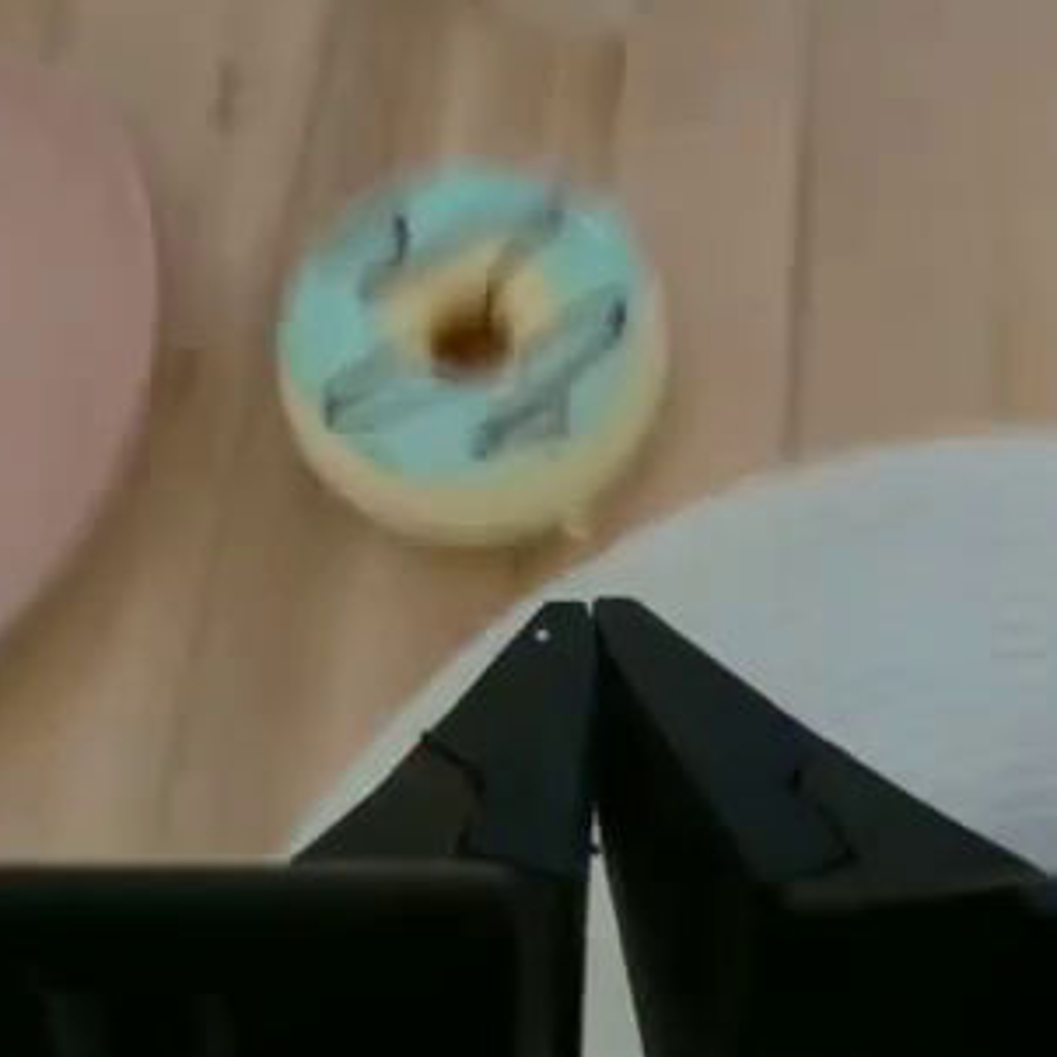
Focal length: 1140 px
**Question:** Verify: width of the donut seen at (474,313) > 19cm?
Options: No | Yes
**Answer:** No

